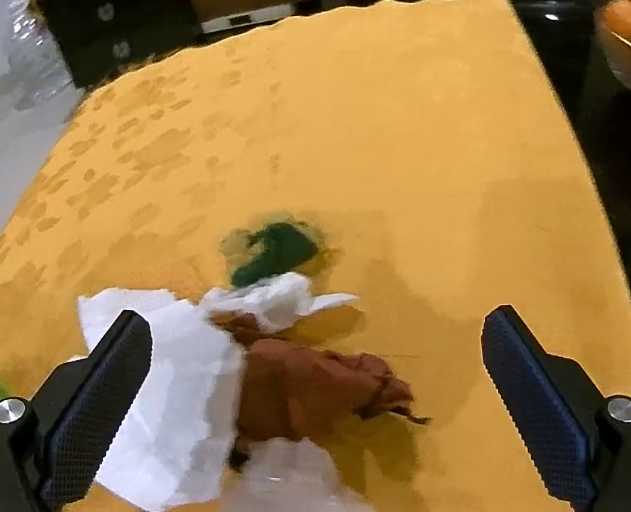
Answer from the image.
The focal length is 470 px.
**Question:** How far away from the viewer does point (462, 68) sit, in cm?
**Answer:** About 40.6 centimetres

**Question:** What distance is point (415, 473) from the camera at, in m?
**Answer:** About 0.197 metres

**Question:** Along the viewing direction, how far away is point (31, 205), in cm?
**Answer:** About 40.7 centimetres

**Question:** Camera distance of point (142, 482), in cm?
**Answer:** About 17.3 centimetres

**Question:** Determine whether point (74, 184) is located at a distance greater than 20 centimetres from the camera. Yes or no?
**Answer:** Yes

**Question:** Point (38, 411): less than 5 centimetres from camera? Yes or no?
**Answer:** No

